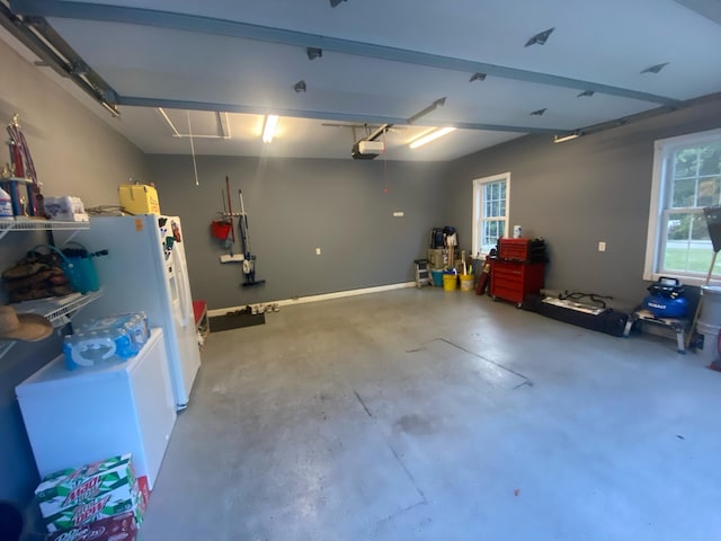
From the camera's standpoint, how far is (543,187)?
4680 millimetres

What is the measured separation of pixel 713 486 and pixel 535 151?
14.7ft

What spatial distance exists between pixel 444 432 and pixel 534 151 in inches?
182

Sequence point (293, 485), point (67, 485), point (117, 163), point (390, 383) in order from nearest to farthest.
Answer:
point (67, 485) < point (293, 485) < point (390, 383) < point (117, 163)

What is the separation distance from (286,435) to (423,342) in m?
1.99

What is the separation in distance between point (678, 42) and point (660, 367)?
2650 mm

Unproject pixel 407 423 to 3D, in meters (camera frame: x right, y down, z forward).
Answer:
(0.35, 1.14, 2.21)

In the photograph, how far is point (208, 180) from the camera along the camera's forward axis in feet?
16.3

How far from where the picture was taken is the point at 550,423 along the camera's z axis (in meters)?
2.12

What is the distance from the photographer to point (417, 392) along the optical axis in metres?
2.59

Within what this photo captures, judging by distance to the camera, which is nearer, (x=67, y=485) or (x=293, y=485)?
(x=67, y=485)

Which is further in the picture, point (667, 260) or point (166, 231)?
point (667, 260)

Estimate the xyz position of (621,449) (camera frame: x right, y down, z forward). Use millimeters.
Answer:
(1637, 1121, 1861)

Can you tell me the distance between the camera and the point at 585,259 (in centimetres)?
426

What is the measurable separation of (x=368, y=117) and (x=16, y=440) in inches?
139

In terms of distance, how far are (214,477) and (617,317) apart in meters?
4.31

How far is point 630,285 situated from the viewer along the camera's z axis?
381 cm

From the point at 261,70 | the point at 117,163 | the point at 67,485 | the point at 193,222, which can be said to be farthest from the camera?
the point at 193,222

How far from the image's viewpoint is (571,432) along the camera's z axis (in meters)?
2.02

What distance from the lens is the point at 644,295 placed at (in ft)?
12.0

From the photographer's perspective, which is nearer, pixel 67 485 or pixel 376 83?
pixel 67 485

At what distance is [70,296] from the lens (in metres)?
1.73

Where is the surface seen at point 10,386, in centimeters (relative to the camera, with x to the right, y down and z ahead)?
(-181, 60, 153)
